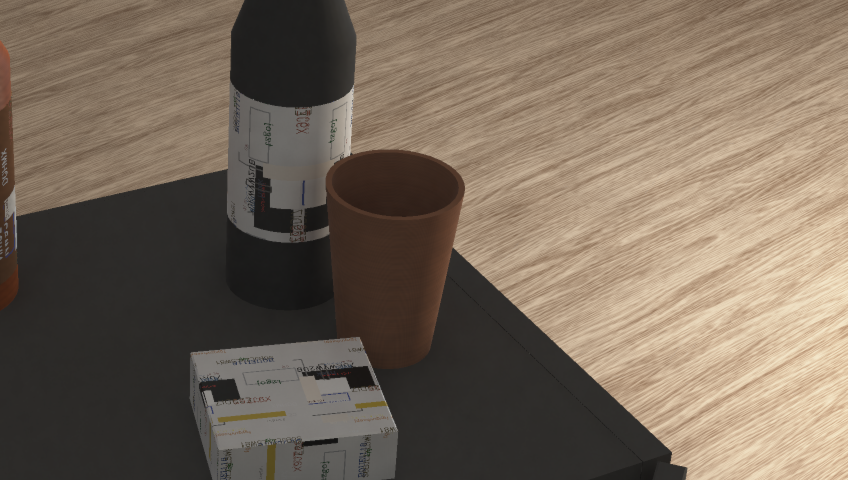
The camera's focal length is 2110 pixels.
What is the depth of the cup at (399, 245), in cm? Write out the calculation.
True size: about 10.4 cm
Edge pixels: (392, 149), (408, 365)
Size in the image = sqrt((408 - 392)^2 + (365 - 149)^2) = 217 px
Depth = focal length * true size / size in the image = 2110 * 10.4 / 217 = 101.1 cm
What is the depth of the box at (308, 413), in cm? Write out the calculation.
True size: about 8.7 cm
Edge pixels: (197, 424), (387, 406)
Size in the image = sqrt((387 - 197)^2 + (424 - 406)^2) = 191 px
Depth = focal length * true size / size in the image = 2110 * 8.7 / 191 = 96.1 cm
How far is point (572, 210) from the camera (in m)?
2.132
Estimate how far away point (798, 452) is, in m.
1.811
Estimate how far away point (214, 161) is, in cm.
216.6
